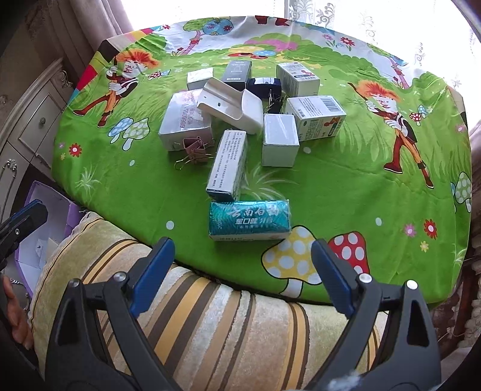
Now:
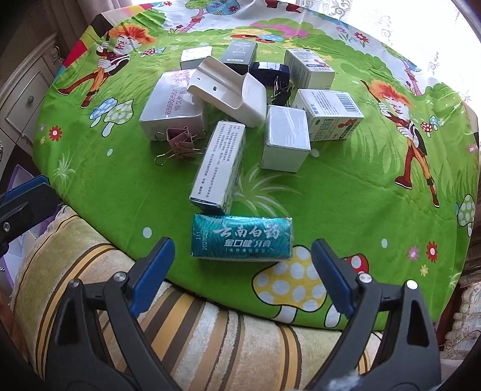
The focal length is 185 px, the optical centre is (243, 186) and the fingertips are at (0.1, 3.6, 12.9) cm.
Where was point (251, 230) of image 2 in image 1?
[256, 210]
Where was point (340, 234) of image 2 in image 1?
[335, 214]
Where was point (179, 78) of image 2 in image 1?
[188, 97]
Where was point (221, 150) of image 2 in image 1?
[228, 152]
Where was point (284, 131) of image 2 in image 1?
[277, 133]
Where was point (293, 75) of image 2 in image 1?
[284, 86]
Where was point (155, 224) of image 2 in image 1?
[177, 218]
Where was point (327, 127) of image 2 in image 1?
[314, 127]
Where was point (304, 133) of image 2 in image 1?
[293, 133]
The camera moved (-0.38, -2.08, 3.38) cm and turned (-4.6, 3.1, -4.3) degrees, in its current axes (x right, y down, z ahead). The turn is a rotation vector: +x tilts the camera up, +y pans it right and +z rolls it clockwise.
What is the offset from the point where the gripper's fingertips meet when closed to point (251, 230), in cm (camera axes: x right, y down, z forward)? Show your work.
Match in image 1: (256, 210)
Lens distortion: small
With the camera's turn undone = (256, 210) rotated by (4.6, -3.1, 4.3) degrees = (245, 196)
Parallax in y = 196 - 230 = -34 px
Pixels from centre = 196 - 186 = 10 px
Depth = (focal length * move down - pixels from centre * move ahead) / parallax = (185 * (-2.08) - 10 * 3.38) / (-34) = (-384.8 - 33.8) / (-34) = -418.6 / (-34) = 12.3 cm
Right of the camera = (x - centre x) * depth / focal length = (251 - 243) * 12.3 / 185 = 0.5 cm
Down from the camera = (y - centre y) * depth / focal length = (230 - 186) * 12.3 / 185 = 2.9 cm
Offset = (right, down, depth) - fingertips = (0.5, 2.9, 12.3) - (0.1, 3.6, 12.9) = (0.4, -0.7, -0.6) cm
Between the fingers? yes
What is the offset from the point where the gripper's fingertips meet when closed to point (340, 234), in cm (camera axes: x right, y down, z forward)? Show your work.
Match in image 1: (335, 214)
Lens distortion: too large to triangulate
Estimated depth: about 14.5 cm
Right of the camera: about 8.6 cm
Down from the camera: about 4.3 cm
Offset = (right, down, depth) - fingertips = (8.6, 4.3, 14.5) - (0.1, 3.6, 12.9) = (8.5, 0.7, 1.6) cm
Between the fingers? no
